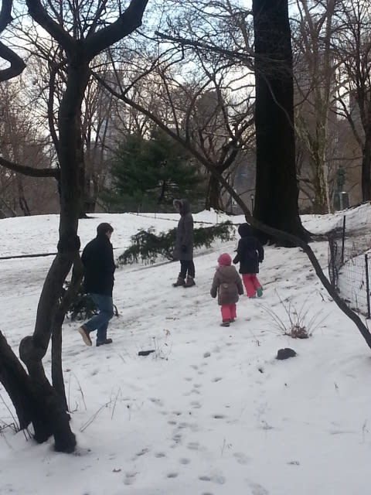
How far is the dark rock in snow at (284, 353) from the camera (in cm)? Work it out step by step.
Opposite edges: (275, 356), (296, 352)
Real size ≈ 22.0 cm
Apparent size = √((296 − 275)² + (356 − 352)²) = 21 px
Focal length ≈ 540 px
Depth = focal length × real size / apparent size = 540 × 22.0 / 21 = 565.7 cm
